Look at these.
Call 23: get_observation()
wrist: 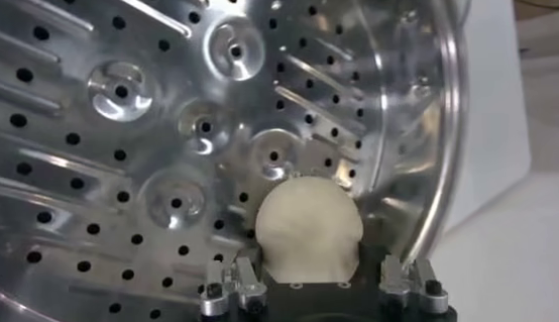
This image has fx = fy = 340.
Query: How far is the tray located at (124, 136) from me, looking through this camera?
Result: roughly 7.9 inches
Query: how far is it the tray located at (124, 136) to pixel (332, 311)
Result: roughly 5.9 inches
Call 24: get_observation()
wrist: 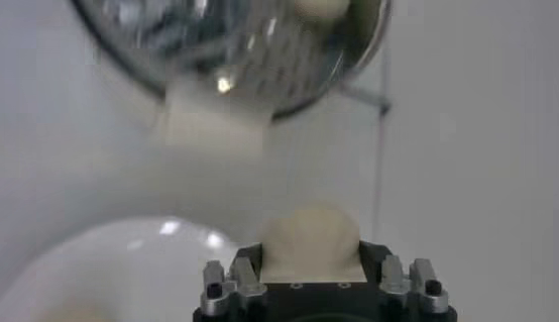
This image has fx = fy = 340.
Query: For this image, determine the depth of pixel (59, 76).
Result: roughly 16.7 inches
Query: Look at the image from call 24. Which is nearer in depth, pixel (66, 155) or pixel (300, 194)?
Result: pixel (66, 155)
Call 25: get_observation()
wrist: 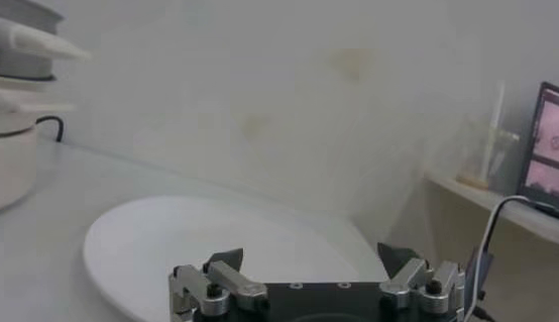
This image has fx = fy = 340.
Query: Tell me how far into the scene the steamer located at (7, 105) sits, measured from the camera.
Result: roughly 12.1 inches
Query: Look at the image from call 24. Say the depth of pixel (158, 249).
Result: roughly 16.8 inches
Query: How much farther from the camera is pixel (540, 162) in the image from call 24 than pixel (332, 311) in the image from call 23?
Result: 23.1 inches
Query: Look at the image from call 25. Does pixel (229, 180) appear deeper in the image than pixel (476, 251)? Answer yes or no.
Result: yes
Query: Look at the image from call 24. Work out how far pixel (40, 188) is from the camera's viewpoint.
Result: roughly 15.6 inches
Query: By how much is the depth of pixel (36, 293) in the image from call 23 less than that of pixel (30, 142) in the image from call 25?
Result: 7.9 inches
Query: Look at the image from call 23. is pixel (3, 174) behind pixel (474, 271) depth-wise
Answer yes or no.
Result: no
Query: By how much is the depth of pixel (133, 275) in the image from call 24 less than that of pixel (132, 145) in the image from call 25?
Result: 10.3 inches
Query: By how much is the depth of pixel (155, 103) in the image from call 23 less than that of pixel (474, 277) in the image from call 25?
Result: 10.1 inches
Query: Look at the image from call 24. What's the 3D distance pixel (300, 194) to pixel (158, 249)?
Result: roughly 8.4 inches
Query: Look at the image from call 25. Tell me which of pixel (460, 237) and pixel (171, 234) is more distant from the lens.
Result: pixel (460, 237)
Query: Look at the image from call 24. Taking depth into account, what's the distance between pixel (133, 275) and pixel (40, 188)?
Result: roughly 5.7 inches
